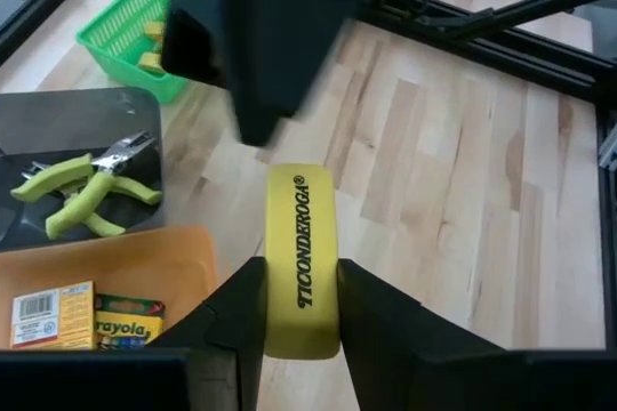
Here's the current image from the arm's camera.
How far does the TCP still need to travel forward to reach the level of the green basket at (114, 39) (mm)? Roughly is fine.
roughly 366 mm

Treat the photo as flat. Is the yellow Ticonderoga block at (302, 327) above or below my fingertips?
below

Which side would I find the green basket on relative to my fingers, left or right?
left

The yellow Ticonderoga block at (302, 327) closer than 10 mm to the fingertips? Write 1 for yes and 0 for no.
0

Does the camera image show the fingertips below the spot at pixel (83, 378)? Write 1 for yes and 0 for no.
0

